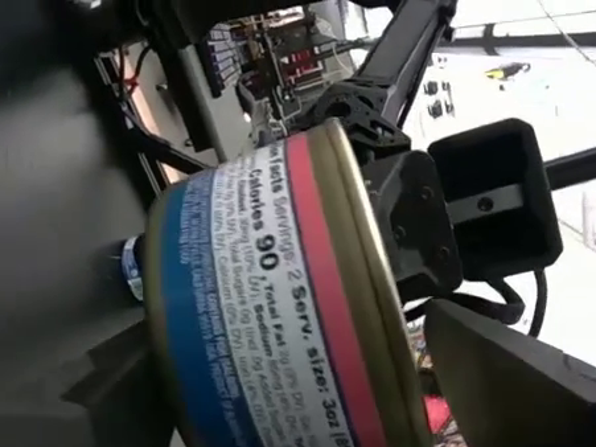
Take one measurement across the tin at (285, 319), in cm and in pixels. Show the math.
Real span ~ 4.4 cm
Opposite edges: (156, 352), (395, 293)
Span in pixels = sqrt((395 - 156)**2 + (352 - 293)**2) = 246 px
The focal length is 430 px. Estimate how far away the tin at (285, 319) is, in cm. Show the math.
Distance = focal length * real span / span in pixels = 430 * 4.4 / 246 = 7.7 cm
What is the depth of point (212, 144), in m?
0.893
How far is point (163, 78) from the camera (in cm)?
94.8
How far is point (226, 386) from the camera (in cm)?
8.0
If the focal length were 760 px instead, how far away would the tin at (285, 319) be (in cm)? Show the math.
Distance = focal length * real span / span in pixels = 760 * 4.4 / 246 = 13.6 cm
